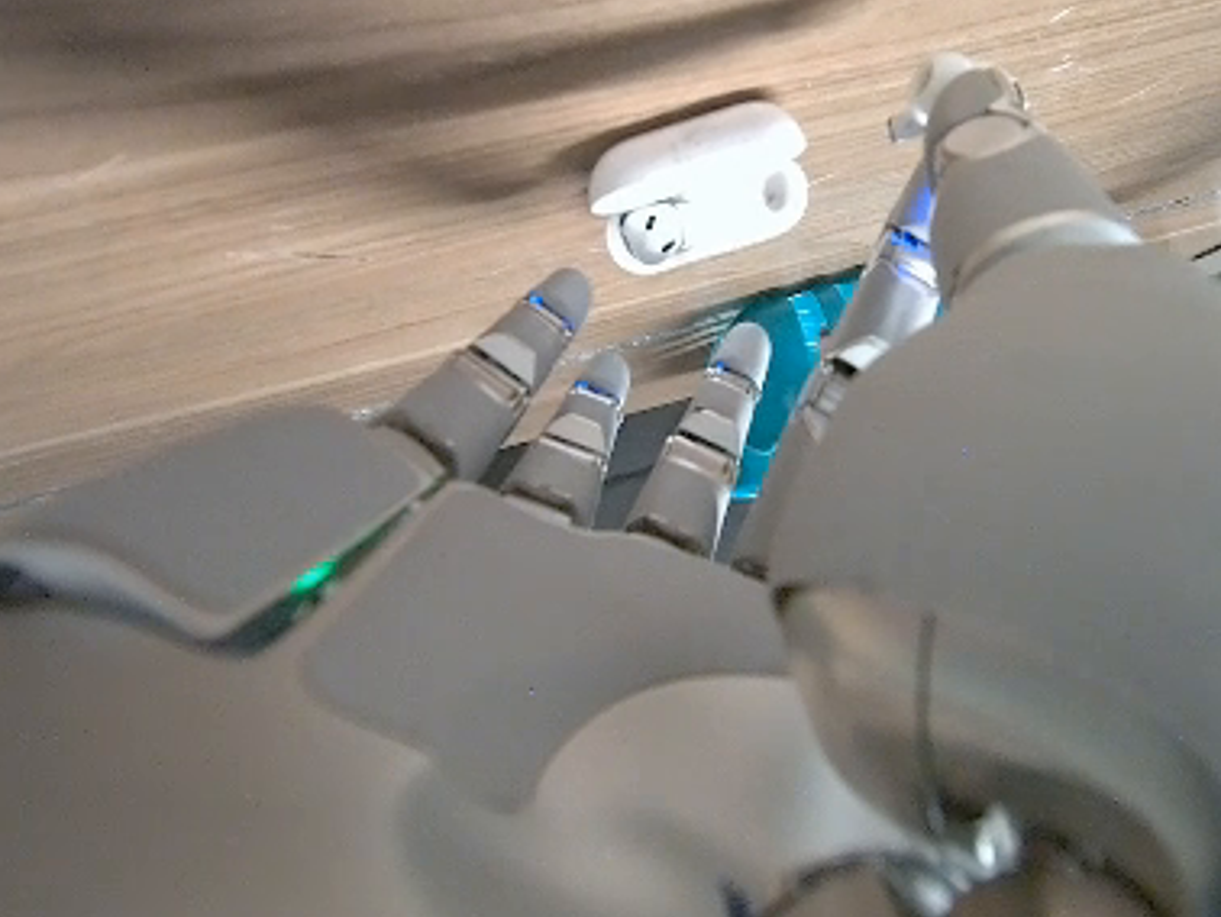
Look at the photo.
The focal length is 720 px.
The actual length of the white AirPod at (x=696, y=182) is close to 5.8 centimetres.
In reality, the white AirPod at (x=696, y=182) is 4.1 centimetres wide.
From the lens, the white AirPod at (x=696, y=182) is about 19.7 centimetres away.
